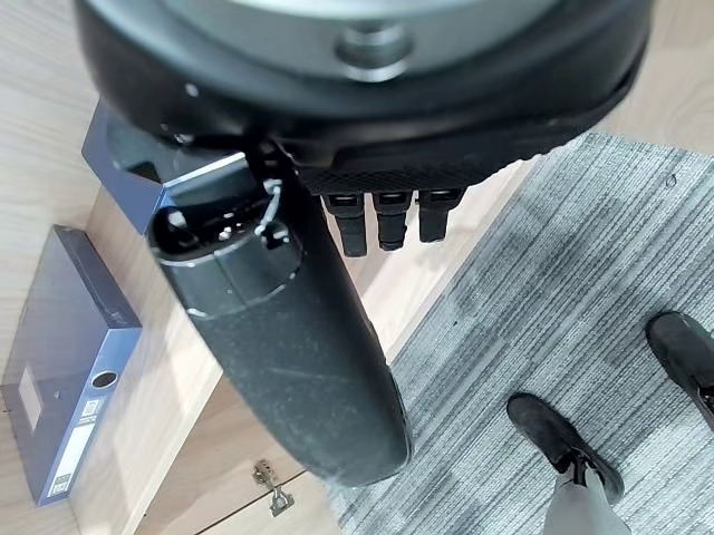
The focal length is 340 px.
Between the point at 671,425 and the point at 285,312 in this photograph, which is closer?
the point at 285,312

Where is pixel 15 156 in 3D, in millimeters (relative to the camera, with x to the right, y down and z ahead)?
(-386, -138, 376)

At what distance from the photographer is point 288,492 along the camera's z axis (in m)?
0.647

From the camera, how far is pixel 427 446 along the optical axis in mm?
694

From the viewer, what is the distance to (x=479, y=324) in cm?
65.5

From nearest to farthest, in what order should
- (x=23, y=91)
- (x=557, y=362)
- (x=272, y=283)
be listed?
(x=272, y=283) → (x=23, y=91) → (x=557, y=362)

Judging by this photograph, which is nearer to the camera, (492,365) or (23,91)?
(23,91)

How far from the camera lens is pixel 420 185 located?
75 mm

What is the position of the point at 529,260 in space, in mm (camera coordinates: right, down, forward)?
(320, -34, 621)

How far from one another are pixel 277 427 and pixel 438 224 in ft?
0.300

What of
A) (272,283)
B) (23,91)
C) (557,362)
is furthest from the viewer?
(557,362)

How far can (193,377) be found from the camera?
0.329m

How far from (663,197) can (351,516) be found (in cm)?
84.3

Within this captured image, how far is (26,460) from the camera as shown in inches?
17.38

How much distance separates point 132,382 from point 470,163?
0.443 metres

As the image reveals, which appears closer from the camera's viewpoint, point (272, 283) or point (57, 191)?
point (272, 283)

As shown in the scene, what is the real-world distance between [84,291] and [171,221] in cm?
43.2

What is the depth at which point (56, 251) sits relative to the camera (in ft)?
1.427

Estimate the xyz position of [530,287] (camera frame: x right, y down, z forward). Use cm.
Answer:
(32.0, 1.5, 61.7)

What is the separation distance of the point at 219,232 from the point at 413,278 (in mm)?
609

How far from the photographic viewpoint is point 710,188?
505 mm

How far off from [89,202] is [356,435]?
544 mm

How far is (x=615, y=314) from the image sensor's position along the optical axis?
1.824 ft
